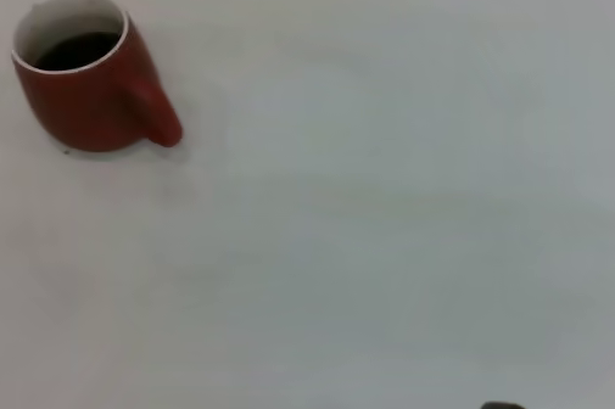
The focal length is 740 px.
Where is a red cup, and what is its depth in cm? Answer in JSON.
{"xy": [85, 91], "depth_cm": 52.3}
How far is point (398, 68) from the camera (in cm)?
62.9
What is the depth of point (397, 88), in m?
0.619
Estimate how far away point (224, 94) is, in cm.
60.8
